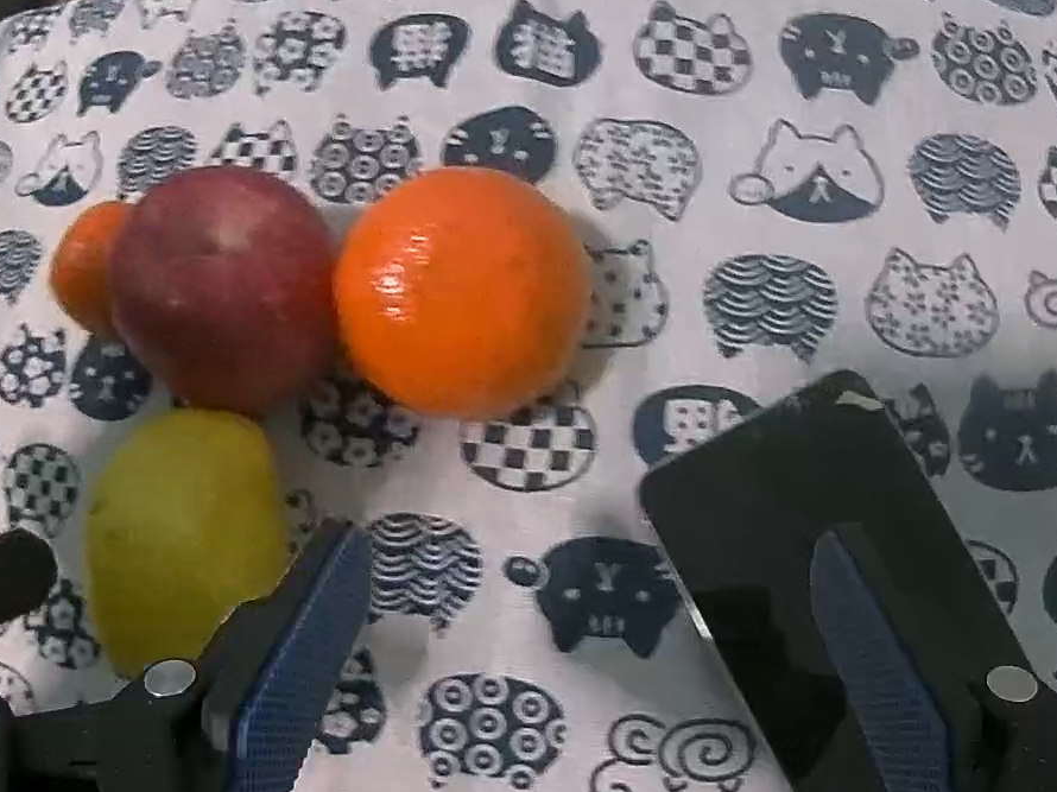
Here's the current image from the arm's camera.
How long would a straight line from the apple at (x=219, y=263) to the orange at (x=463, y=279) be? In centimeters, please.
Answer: 6.5 centimeters
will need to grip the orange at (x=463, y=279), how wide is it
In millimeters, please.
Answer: 66 millimeters
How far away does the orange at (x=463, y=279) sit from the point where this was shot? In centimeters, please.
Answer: 17.2 centimeters
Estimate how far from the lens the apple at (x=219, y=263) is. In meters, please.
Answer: 0.170 meters
